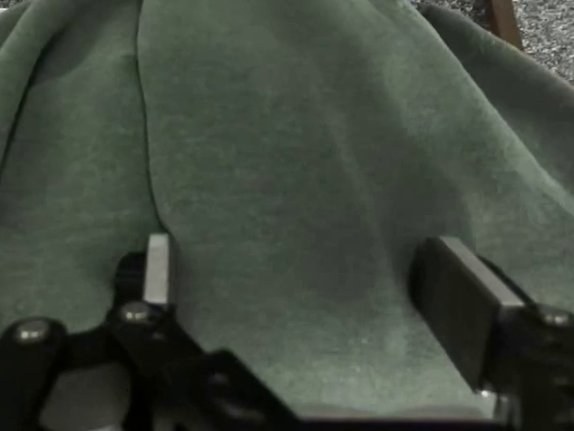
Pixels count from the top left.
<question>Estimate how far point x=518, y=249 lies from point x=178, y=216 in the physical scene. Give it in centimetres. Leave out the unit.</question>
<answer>10</answer>
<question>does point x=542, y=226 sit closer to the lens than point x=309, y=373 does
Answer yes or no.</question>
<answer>No.</answer>
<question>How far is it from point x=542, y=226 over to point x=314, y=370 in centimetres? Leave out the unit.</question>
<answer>8</answer>
